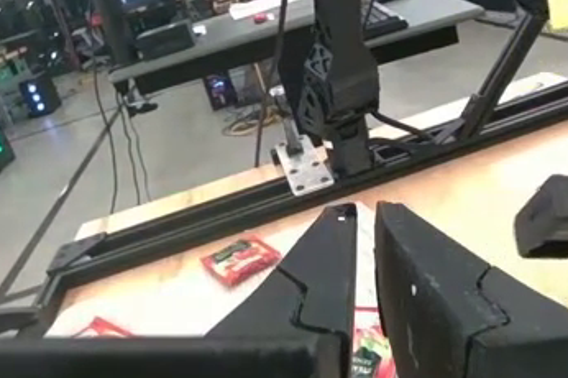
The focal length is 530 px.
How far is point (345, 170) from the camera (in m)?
0.636
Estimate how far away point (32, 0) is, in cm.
482.6
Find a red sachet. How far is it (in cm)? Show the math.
Pixel: (247, 257)
Edges: (213, 274), (269, 246)
Apparent size = sqrt((269 - 213)^2 + (274 - 246)^2) = 63 px
Actual size: about 6.3 cm
Distance from the camera = focal length * actual size / apparent size = 530 * 6.3 / 63 = 53.0 cm
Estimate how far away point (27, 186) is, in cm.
382.7
